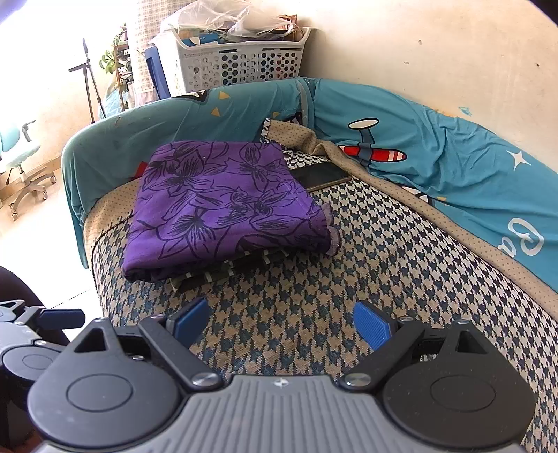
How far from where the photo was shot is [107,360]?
55mm

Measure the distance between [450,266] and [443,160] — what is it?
7.74 inches

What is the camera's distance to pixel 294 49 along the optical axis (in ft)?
1.947

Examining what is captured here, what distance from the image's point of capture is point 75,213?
1.372 feet

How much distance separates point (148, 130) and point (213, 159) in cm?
17.0

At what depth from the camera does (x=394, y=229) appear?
1.262ft

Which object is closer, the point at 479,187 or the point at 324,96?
the point at 479,187

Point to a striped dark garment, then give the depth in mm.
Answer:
(223,271), 323 mm

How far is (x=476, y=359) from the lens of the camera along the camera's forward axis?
0.053m

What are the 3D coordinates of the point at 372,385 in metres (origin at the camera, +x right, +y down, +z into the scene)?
(0.022, 0.035, 0.054)

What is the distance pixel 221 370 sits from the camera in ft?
0.771

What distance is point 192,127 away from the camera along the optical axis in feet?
1.540

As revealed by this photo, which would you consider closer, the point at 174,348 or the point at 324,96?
the point at 174,348

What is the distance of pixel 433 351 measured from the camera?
0.079 metres

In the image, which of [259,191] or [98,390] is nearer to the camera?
[98,390]

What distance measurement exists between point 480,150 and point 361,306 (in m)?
0.407

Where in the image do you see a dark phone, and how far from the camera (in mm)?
(321,175), 488 mm

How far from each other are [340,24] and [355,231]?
57.9 centimetres

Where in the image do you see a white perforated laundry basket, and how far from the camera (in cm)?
(241, 62), 53.9 cm

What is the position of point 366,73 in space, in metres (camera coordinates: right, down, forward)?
(0.217, -0.427, 0.531)
